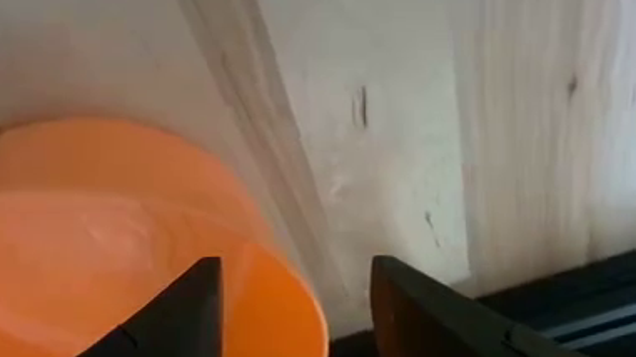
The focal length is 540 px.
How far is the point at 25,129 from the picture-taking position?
0.416 feet

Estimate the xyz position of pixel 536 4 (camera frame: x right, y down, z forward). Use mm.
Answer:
(54, -43, 143)

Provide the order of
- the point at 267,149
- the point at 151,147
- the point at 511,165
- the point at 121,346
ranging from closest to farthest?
1. the point at 121,346
2. the point at 151,147
3. the point at 267,149
4. the point at 511,165

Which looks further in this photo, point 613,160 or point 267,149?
point 613,160

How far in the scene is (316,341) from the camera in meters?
0.135

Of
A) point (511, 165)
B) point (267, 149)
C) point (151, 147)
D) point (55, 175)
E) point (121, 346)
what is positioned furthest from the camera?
point (511, 165)

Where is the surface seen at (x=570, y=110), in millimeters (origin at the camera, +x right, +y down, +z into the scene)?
(72, -19, 167)

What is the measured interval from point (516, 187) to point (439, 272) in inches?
1.60

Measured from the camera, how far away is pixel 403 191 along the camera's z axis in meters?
0.172

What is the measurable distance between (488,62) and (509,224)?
2.54 inches

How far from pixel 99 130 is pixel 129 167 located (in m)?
0.020

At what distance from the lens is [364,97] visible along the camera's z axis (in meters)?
0.148

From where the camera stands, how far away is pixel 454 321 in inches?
3.07

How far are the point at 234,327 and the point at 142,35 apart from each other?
0.087 metres

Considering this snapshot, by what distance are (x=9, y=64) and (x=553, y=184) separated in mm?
163

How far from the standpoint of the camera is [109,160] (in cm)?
11.4

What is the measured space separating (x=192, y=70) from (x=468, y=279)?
0.129 meters

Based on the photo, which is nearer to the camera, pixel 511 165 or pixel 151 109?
pixel 151 109

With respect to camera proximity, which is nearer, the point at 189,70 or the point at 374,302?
the point at 374,302

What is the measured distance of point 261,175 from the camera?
15.6cm

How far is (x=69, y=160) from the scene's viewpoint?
0.110 meters

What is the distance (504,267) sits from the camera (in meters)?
0.205

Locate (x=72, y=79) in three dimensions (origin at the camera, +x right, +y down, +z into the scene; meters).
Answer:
(-0.060, -0.024, 0.126)
